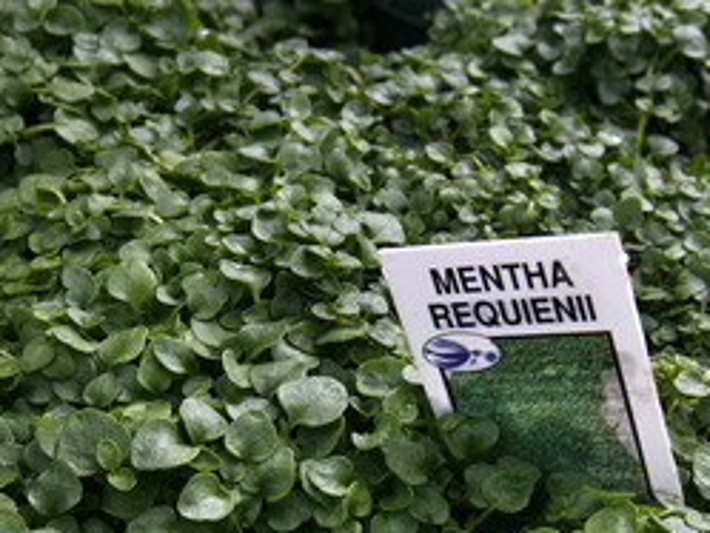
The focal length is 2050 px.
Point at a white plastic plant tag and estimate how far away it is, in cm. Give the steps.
Pixel: (540, 352)
Edge pixels: (412, 246), (680, 491)
Size in the image = √((680 − 412)² + (491 − 246)²) = 363 px
Real size ≈ 8.1 cm
Depth = focal length × real size / size in the image = 2050 × 8.1 / 363 = 45.7 cm
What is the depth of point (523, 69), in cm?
59.8
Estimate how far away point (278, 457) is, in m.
0.456
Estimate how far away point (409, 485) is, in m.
0.465
